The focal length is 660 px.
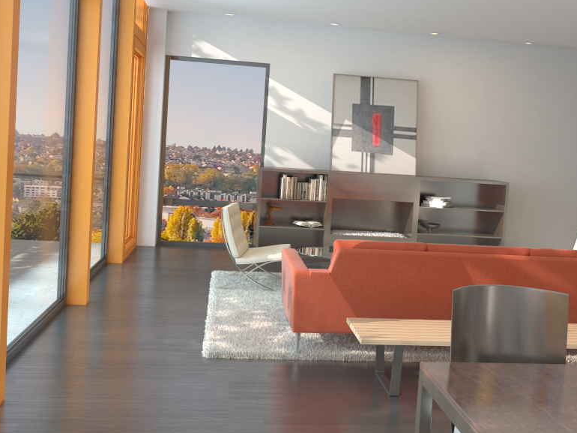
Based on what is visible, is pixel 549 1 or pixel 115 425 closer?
pixel 115 425

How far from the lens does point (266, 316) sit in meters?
5.62

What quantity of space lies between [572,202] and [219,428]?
7.82 metres

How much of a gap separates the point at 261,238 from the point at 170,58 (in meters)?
2.73

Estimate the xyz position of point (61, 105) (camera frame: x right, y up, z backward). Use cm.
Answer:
(-179, 88, -531)

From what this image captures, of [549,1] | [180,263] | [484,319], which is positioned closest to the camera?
[484,319]

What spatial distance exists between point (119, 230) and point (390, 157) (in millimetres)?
3697

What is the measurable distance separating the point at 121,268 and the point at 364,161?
350 centimetres

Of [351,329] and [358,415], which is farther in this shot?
[351,329]

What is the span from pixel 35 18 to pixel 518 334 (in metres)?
3.65

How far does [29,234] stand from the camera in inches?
185

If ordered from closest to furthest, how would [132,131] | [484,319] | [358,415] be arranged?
[484,319]
[358,415]
[132,131]

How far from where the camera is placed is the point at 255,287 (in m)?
6.72

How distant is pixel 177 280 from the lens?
277 inches

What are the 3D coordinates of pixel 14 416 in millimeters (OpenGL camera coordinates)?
(-1401, -1019, -3547)

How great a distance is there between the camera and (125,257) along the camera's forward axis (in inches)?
317

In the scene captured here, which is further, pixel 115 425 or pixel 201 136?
pixel 201 136

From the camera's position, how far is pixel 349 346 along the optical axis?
4897mm

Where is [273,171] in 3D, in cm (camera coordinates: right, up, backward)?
(-21, 62, -909)

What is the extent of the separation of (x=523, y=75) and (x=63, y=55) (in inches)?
263

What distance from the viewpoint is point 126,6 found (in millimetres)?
7452

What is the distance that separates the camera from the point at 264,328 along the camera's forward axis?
5.30 m

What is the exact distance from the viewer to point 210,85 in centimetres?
912
